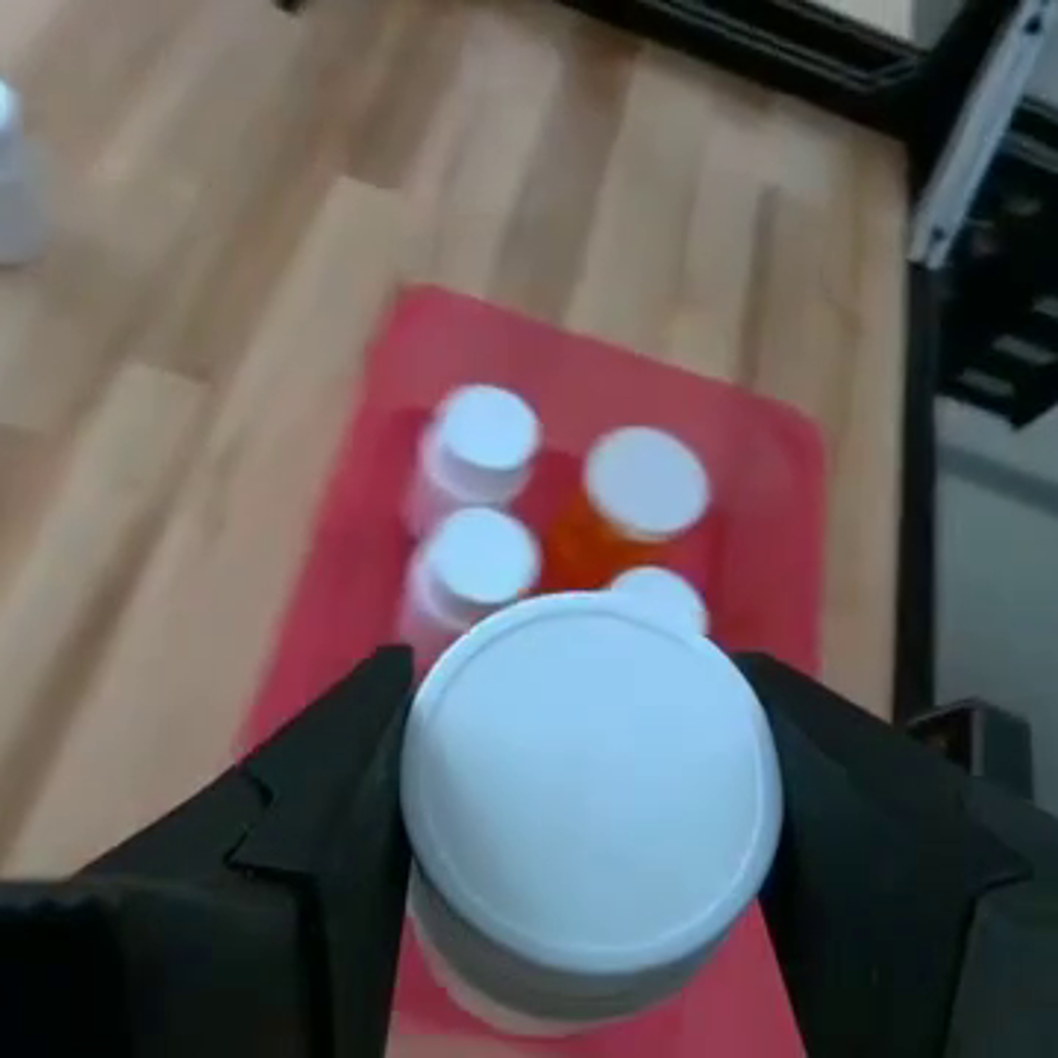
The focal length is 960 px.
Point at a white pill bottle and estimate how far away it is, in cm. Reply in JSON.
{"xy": [589, 800], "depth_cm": 8.7}
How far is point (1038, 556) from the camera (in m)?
1.620
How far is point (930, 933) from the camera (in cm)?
6.7
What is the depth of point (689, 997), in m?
0.342
